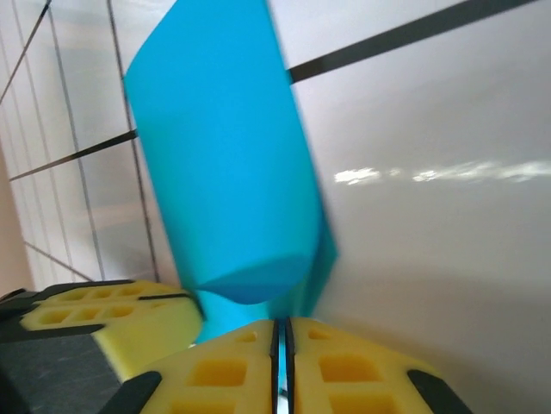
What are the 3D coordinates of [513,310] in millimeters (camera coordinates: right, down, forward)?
(44, 18, 61)

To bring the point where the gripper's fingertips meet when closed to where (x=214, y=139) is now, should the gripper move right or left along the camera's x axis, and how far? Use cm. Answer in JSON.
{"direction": "left", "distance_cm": 2.3}

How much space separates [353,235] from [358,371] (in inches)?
1.20

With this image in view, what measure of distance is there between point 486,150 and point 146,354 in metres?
0.124

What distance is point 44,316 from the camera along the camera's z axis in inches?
5.17

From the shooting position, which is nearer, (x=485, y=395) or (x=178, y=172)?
(x=485, y=395)

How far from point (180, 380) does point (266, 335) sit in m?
0.023

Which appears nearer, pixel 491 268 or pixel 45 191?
pixel 491 268

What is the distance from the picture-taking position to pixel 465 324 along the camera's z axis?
6.8cm

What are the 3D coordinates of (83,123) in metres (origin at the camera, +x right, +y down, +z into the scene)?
(-0.124, -0.056, 0.217)

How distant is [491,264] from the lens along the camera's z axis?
63 millimetres

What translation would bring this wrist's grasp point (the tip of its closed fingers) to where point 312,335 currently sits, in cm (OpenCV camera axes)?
(0.7, -0.5, -1.3)

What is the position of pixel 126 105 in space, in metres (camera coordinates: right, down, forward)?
(-0.072, -0.051, 0.164)

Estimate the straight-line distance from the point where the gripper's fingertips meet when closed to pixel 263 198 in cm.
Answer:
4.0

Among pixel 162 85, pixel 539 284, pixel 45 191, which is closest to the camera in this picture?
pixel 539 284

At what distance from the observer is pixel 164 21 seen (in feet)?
0.408

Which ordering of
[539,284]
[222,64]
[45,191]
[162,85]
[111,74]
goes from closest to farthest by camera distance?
[539,284] → [222,64] → [162,85] → [111,74] → [45,191]

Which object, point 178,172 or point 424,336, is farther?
point 178,172

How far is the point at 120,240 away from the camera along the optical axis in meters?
0.208

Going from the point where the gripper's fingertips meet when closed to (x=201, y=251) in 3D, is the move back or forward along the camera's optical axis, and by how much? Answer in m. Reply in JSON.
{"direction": "forward", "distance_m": 0.044}

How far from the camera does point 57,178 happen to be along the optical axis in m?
0.299

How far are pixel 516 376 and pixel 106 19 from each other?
20.3 centimetres

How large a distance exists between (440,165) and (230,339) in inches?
2.28

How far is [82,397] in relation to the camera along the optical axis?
0.118 m

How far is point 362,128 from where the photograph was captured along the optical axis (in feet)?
0.251

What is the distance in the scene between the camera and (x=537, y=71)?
53 millimetres

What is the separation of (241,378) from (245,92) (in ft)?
0.251
